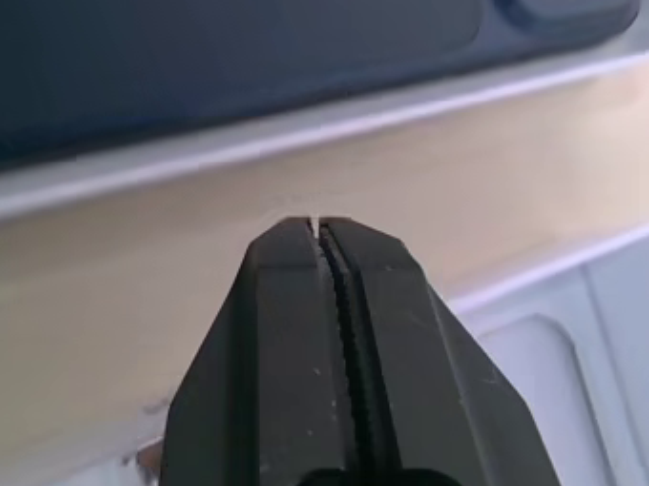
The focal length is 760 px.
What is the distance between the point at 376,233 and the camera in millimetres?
92

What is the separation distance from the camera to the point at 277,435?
0.06 metres

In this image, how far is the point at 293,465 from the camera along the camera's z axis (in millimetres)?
59

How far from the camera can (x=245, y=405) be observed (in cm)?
6.5

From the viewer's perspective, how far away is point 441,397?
0.07 meters

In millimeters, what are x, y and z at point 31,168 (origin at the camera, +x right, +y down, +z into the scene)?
(-47, -12, 116)

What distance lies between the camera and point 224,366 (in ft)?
0.23

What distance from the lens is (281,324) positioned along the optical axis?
71 mm

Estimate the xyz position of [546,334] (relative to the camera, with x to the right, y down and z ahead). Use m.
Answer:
(0.053, 0.022, 0.188)

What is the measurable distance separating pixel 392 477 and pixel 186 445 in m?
0.02

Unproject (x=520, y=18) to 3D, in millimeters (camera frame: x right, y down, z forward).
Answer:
(42, -48, 163)

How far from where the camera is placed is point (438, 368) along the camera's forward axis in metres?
0.07

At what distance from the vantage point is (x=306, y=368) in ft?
0.22
